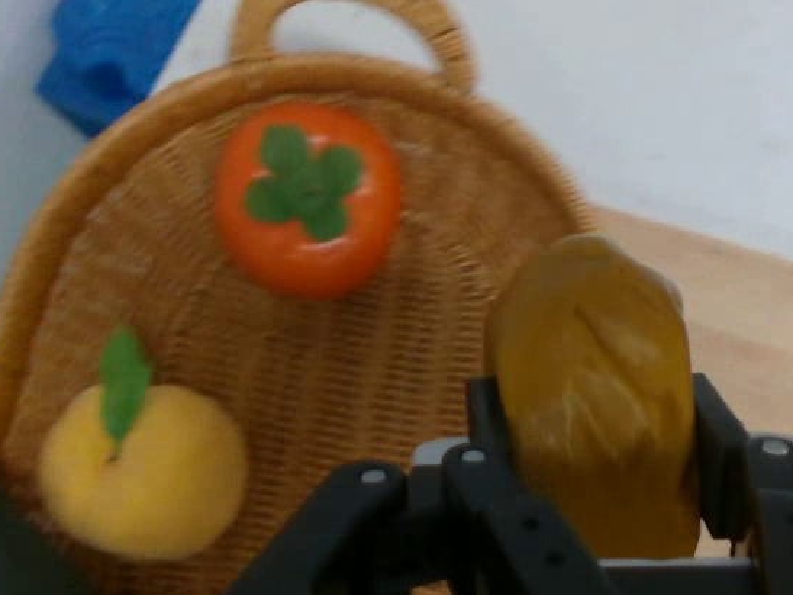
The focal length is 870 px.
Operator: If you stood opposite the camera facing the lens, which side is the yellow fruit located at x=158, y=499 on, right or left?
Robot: right
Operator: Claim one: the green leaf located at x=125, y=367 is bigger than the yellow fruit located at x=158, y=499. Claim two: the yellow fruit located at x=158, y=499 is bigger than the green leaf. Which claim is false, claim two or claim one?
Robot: claim one
